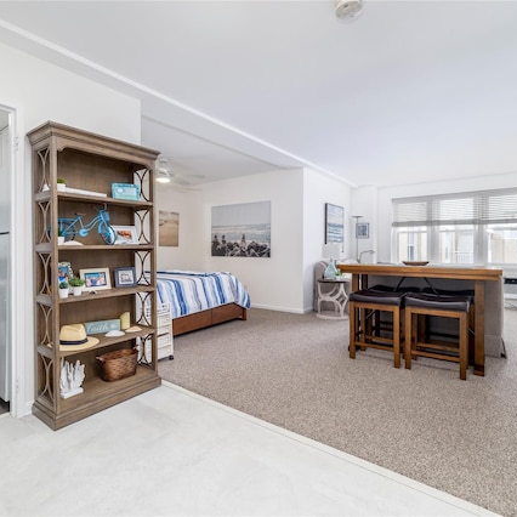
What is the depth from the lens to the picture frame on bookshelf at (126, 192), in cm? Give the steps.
Opposite edges: (111, 190), (140, 192)
Physical span across the line of sight ≈ 22.4 cm
Span in the image = √((140 - 111)² + (192 - 190)²) = 29 px
Focal length ≈ 340 px
Depth = focal length × physical span / span in the image = 340 × 22.4 / 29 = 262.6 cm
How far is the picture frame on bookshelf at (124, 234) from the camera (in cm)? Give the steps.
Opposite edges: (114, 234), (137, 234)
Physical span across the line of sight ≈ 18.6 cm
Span in the image = 137 - 114 = 23 px
Depth = focal length × physical span / span in the image = 340 × 18.6 / 23 = 275.0 cm
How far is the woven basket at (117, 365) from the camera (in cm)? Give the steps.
Opposite edges: (99, 370), (137, 360)
Physical span across the line of sight ≈ 30.3 cm
Span in the image = √((137 - 99)² + (370 - 360)²) = 39 px
Depth = focal length × physical span / span in the image = 340 × 30.3 / 39 = 264.2 cm
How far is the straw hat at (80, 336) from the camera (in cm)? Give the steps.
Opposite edges: (59, 340), (99, 340)
Physical span across the line of sight ≈ 27.2 cm
Span in the image = 99 - 59 = 40 px
Depth = focal length × physical span / span in the image = 340 × 27.2 / 40 = 231.2 cm
